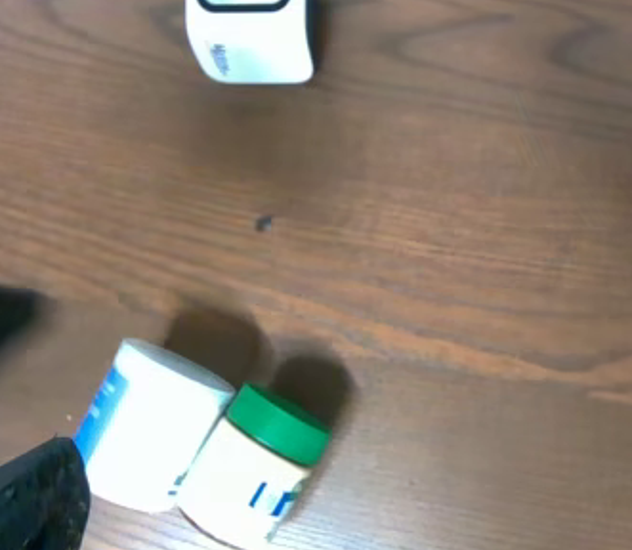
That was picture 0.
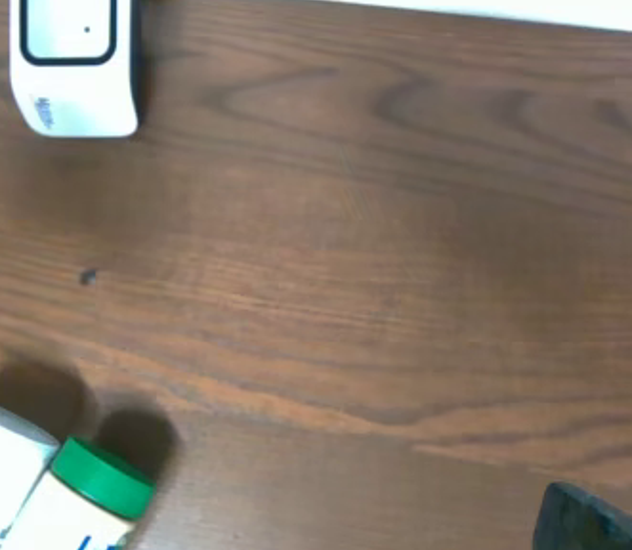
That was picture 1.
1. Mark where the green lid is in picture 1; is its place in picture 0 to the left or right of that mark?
Right.
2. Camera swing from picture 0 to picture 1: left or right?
Right.
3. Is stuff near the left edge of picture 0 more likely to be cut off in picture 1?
Yes.
